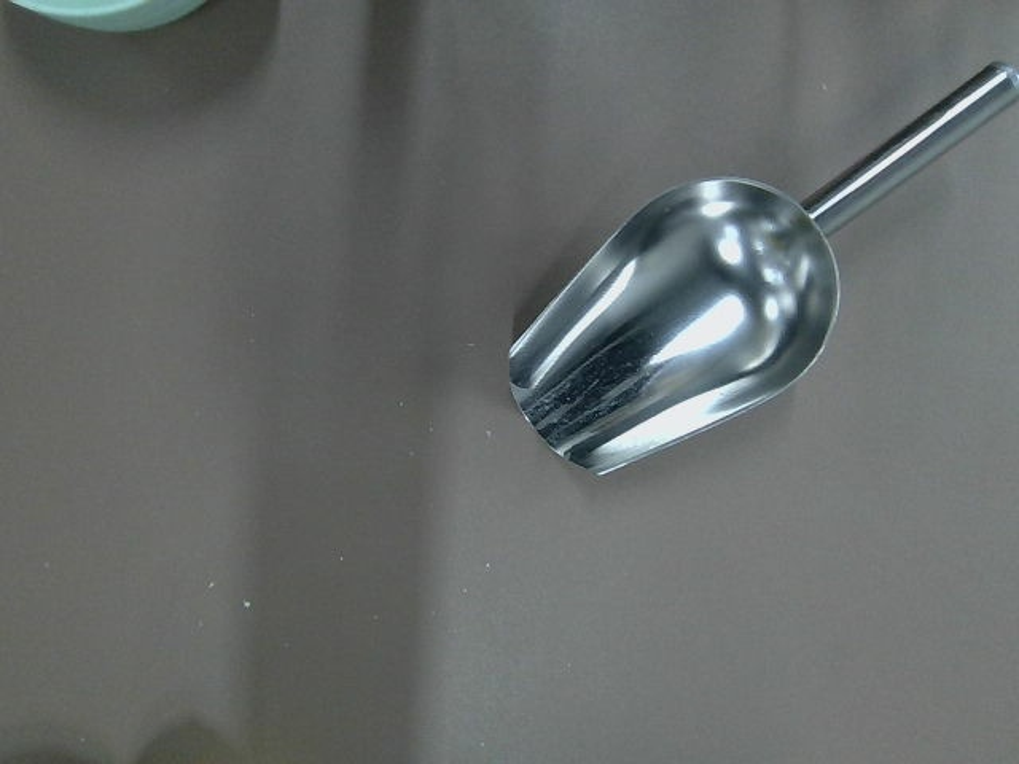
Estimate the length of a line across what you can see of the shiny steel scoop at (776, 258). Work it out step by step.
True size: about 8.0 cm
Edge pixels: (739, 178), (819, 352)
Size in the image = sqrt((819 - 739)^2 + (352 - 178)^2) = 192 px
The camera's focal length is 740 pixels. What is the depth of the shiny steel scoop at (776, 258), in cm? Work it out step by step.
Distance = focal length * true size / size in the image = 740 * 8.0 / 192 = 30.8 cm
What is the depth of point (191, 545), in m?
0.356
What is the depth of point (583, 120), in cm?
34.7
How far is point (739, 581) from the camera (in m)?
0.348
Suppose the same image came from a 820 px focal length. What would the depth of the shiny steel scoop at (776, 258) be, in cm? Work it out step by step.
Distance = focal length * true size / size in the image = 820 * 8.0 / 192 = 34.2 cm
